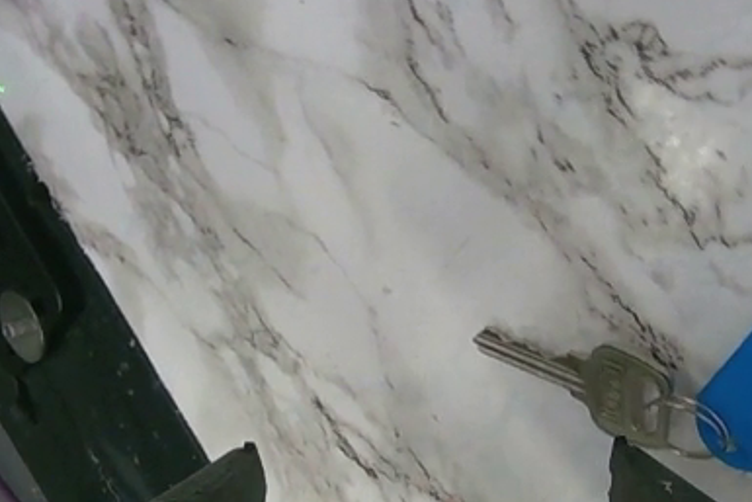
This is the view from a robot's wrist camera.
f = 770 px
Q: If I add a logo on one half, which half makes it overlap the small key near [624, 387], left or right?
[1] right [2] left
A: [1] right
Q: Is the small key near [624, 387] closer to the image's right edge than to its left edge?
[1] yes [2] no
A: [1] yes
